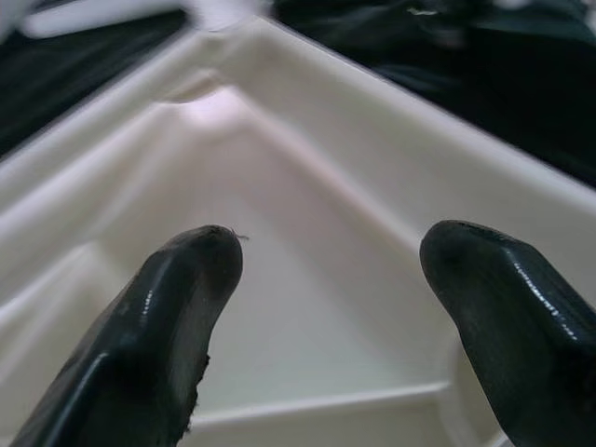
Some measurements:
Let me know the depth of the spot at (536,253).
(A) 15 mm (B) 70 mm (C) 32 mm
B
Let me know the depth of the spot at (466,321).
(A) 134 mm (B) 82 mm
B
Let me know the depth of the spot at (509,349).
(A) 40 mm (B) 67 mm
B
Let me know the depth of the spot at (219,265).
(A) 157 mm (B) 89 mm
B
